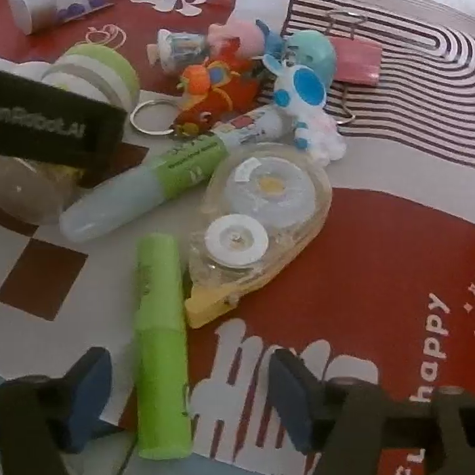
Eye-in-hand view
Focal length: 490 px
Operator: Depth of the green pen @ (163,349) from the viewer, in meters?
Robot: Depth: 0.156 m.
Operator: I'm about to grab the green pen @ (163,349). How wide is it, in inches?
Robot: 0.7 in, roughly.
